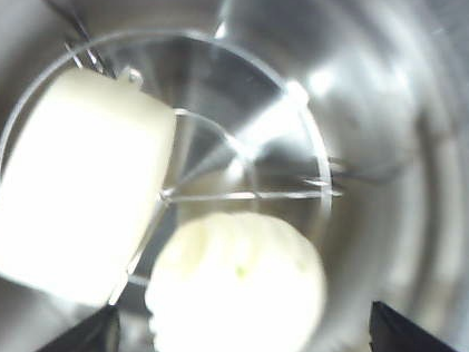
### If the goal is to get the smooth loaf-shaped bun located at (79, 202) farther from the photo's vertical midline, should I tap its left or right side?
right

### If the image is read out row by row starting from the top, is the ridged shell-shaped bun located at (237, 300) reached before the smooth loaf-shaped bun located at (79, 202)?
no

### Imagine looking back at the camera from the far side of the scene. Would the smooth loaf-shaped bun located at (79, 202) be on your left or right compared to the ridged shell-shaped bun located at (237, 300)?
right

